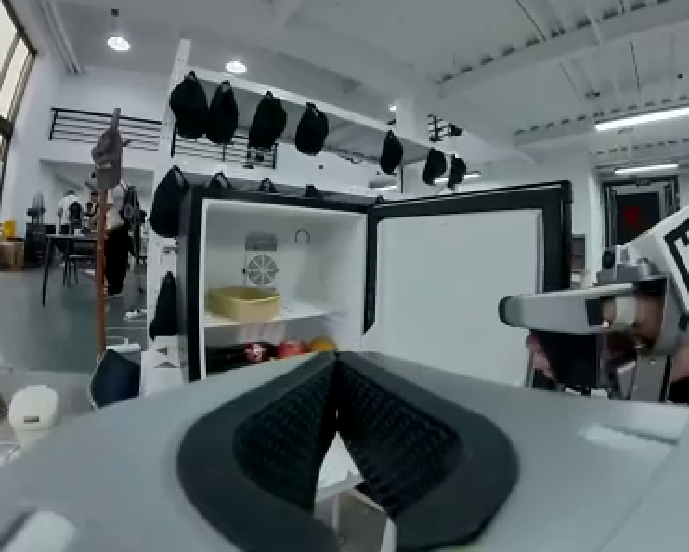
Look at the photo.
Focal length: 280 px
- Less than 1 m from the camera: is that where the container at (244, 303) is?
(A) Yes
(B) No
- (A)
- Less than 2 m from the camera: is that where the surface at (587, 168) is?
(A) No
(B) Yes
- (A)
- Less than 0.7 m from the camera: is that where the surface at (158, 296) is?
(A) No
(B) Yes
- (A)
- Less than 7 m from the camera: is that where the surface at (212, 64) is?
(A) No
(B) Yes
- (B)
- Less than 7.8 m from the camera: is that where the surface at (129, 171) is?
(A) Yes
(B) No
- (A)
